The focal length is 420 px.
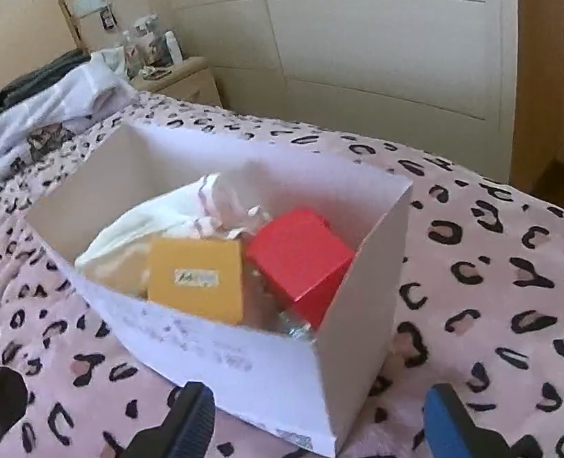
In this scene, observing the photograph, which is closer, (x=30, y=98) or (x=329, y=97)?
(x=30, y=98)

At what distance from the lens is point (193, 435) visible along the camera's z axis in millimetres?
91

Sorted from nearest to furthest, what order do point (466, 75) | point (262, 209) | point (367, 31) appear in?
point (262, 209) < point (466, 75) < point (367, 31)

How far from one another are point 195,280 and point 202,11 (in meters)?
1.66

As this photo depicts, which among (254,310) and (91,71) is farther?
(91,71)

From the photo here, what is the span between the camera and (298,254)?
207 millimetres

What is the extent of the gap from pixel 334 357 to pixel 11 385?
0.428 ft

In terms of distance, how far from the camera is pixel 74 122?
941 mm

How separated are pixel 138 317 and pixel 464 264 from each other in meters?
0.28

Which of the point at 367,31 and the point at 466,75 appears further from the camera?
the point at 367,31

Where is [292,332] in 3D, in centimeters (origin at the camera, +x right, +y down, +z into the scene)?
(0.5, 5.3, 21.1)

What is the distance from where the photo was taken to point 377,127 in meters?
1.22

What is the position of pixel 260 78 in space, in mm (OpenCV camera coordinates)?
(-86, -564, 1523)

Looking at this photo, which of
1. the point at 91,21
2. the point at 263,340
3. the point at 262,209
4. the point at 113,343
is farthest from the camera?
the point at 91,21

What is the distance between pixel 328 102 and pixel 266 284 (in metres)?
1.21

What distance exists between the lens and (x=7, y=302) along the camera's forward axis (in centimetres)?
46.4

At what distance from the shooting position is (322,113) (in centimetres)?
137.5

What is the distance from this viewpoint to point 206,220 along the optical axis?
220 millimetres

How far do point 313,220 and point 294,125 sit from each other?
0.47 metres

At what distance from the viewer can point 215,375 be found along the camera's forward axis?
0.696 feet

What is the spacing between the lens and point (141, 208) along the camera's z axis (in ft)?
0.82

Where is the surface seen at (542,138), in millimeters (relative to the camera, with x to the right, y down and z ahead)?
(736, -280, 1031)

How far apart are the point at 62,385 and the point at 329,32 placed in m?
1.13
